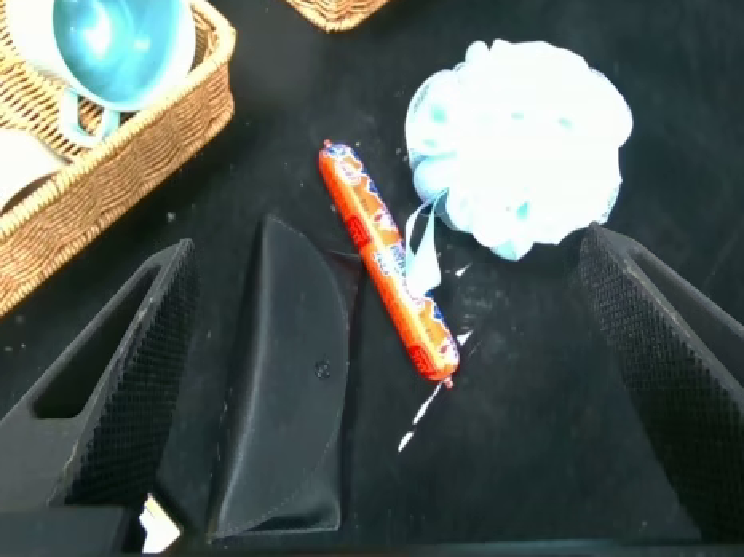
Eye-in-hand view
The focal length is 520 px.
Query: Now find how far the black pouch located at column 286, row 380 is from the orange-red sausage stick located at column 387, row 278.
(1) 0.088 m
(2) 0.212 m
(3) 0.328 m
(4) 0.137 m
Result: 1
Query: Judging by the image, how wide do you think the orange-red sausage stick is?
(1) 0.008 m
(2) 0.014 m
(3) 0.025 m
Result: 3
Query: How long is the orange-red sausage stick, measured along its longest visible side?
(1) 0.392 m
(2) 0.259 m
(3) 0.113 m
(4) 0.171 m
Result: 4
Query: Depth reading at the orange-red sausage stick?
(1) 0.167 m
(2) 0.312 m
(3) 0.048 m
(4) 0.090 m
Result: 2
